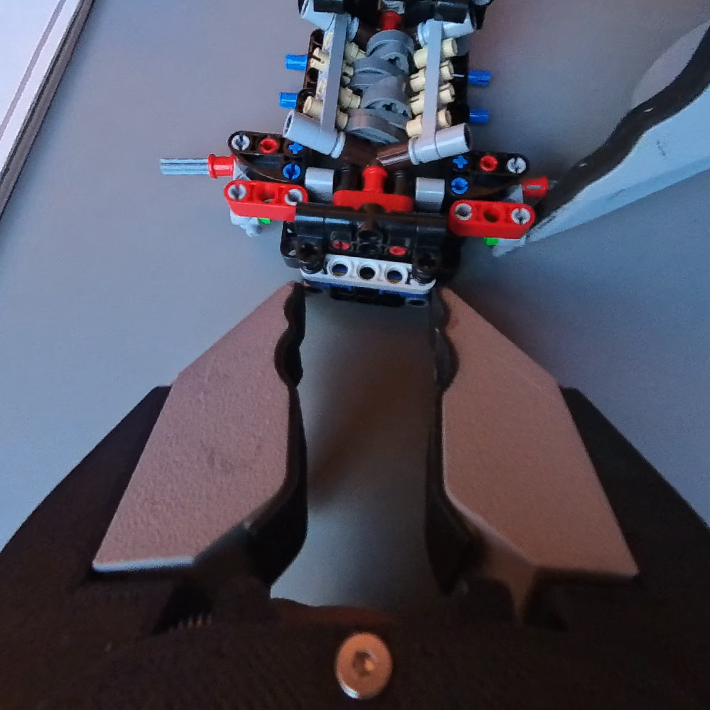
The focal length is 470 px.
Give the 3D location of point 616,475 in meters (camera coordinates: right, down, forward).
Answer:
(0.042, 0.019, 0.075)

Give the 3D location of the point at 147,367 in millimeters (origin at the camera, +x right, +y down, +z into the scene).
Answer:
(-65, 3, 151)

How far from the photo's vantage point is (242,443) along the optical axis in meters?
0.083

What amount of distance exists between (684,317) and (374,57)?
0.415 feet

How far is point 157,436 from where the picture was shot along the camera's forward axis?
3.31 inches

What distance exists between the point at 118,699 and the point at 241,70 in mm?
186

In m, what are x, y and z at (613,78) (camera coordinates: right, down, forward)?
(0.096, -0.103, 0.167)

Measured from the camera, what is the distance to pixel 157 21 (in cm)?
17.6

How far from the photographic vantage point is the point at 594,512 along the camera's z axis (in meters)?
0.070

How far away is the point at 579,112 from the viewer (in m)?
0.165

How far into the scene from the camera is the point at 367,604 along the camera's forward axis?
0.447 ft

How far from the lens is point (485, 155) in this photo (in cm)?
13.4

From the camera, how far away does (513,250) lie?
0.509 ft

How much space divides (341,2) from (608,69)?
0.109 metres

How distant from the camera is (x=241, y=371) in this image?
0.323ft
